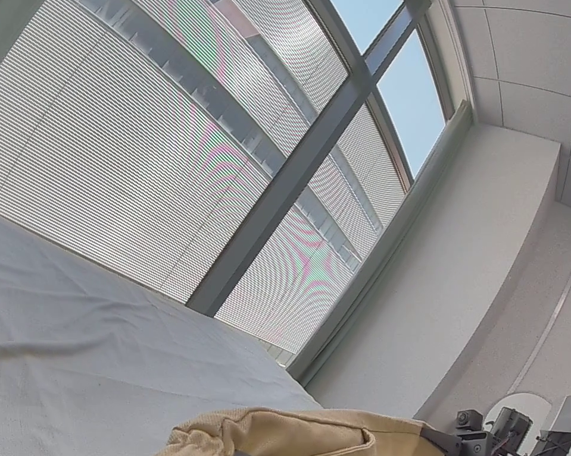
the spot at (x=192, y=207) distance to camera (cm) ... 138
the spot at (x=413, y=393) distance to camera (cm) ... 183
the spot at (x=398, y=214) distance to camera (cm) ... 237
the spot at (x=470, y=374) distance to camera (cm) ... 229
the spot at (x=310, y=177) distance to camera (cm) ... 168
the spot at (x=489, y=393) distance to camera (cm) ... 214
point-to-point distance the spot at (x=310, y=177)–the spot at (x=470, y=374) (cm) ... 212
